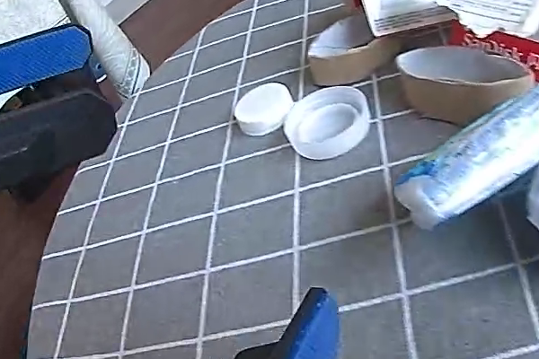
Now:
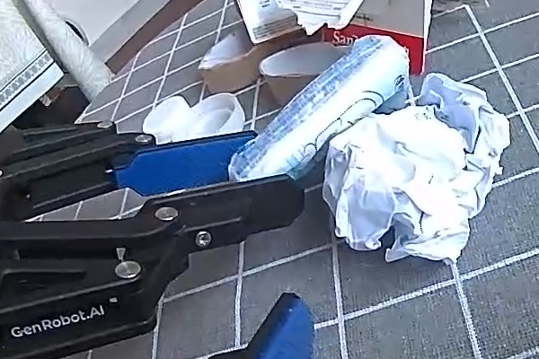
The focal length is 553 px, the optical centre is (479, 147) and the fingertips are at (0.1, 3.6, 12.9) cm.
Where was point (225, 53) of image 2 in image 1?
[338, 43]
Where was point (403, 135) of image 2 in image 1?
out of view
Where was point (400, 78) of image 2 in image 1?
out of view
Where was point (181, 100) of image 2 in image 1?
[282, 87]
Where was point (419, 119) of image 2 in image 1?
out of view
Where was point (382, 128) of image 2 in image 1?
out of view
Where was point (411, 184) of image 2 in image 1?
out of view
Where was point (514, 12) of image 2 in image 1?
out of view
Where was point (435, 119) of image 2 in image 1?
out of view
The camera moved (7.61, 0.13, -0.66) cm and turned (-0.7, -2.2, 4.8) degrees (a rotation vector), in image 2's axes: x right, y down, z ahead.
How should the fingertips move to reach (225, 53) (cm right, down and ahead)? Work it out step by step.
Match in image 1: (338, 43)
Lens distortion: too large to triangulate
Depth by eye ≈ 29.9 cm
Right of the camera ≈ -15.0 cm
Down from the camera ≈ -5.6 cm
Offset = (right, down, depth) − fingertips = (-15.0, -5.6, 29.9) − (0.1, 3.6, 12.9) = (-15.1, -9.2, 17.0) cm
Between the fingers? no
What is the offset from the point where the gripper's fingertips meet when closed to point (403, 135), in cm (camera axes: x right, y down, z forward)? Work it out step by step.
Match in image 1: out of view, so can't triangulate
Depth by eye ≈ 17.4 cm
Right of the camera = (x − centre x) × depth ÷ focal length = (403 − 479) × 17.4 ÷ 553 = -2.4 cm
Down from the camera = (y − centre y) × depth ÷ focal length = (135 − 147) × 17.4 ÷ 553 = -0.4 cm
Offset = (right, down, depth) − fingertips = (-2.4, -0.4, 17.4) − (0.1, 3.6, 12.9) = (-2.5, -4.0, 4.5) cm
Between the fingers? no
